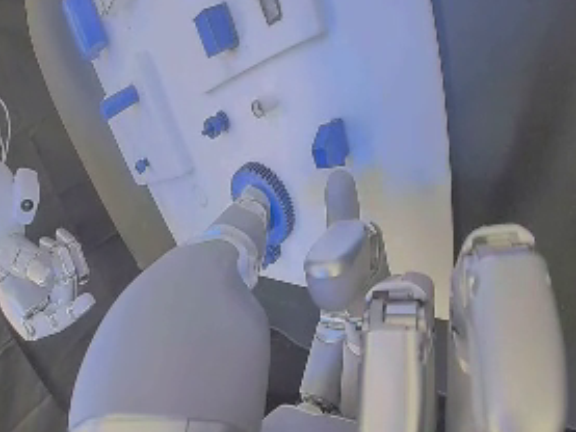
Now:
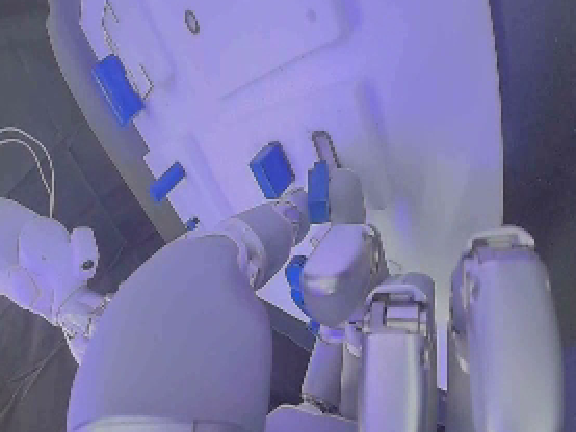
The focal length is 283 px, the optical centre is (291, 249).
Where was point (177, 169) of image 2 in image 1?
[130, 92]
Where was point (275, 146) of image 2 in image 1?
[222, 5]
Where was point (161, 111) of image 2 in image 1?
[121, 35]
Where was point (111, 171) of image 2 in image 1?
[72, 166]
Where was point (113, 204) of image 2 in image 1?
[71, 201]
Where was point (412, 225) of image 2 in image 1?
[352, 56]
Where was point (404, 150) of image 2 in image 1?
out of view
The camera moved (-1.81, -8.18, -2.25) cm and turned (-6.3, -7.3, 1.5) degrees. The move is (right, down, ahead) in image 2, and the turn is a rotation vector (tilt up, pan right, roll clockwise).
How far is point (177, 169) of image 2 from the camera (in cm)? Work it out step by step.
Match in image 1: (130, 92)
Lens distortion: too large to triangulate
Depth by eye ≈ 25.7 cm
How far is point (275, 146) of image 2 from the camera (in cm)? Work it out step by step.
Match in image 1: (222, 5)
Lens distortion: too large to triangulate
Depth by eye ≈ 15.3 cm
